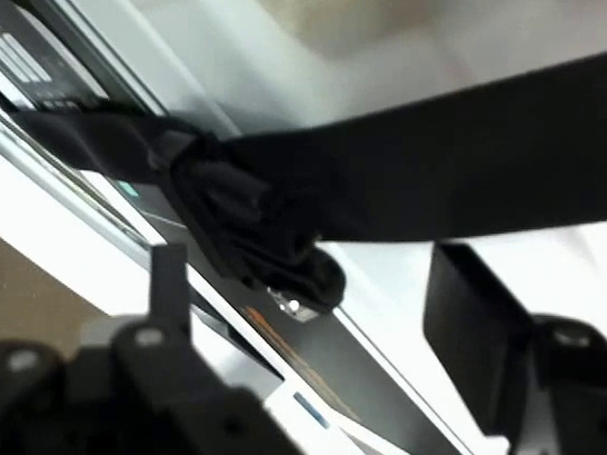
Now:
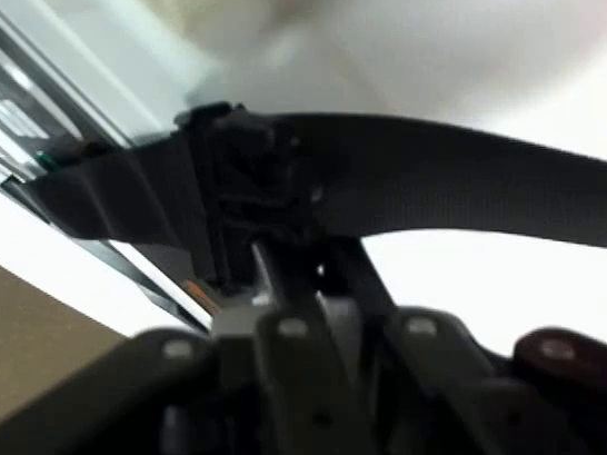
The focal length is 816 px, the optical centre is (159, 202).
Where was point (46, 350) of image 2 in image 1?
hidden
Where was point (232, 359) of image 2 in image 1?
on the gripper
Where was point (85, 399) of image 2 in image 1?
on the gripper
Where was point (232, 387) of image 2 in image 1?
on the gripper
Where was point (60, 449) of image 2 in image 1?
on the gripper
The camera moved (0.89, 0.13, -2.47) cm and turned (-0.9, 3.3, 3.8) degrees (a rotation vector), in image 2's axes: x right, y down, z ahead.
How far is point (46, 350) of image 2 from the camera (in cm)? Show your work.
Same point in image 1: hidden, so can't triangulate
Depth ≈ 145.7 cm
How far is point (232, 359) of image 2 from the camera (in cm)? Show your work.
Same point in image 1: it moves with the camera, so can't triangulate
Depth ≈ 12.7 cm
